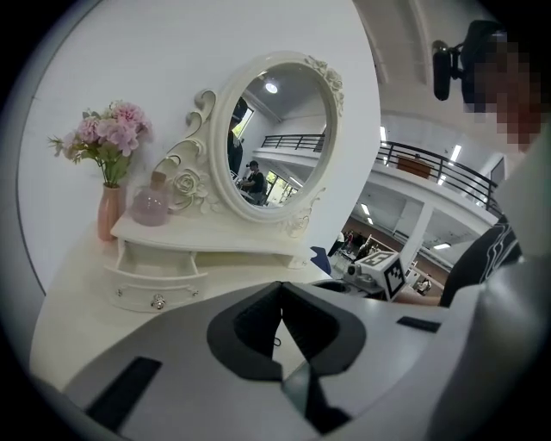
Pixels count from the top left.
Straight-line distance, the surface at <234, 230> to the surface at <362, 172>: 112 cm.
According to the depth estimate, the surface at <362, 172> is 96 cm from the camera.
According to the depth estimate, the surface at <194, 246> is 24 cm from the camera.
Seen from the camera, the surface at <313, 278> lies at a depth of 58 cm.
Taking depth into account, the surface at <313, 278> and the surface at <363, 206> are 450 cm apart.
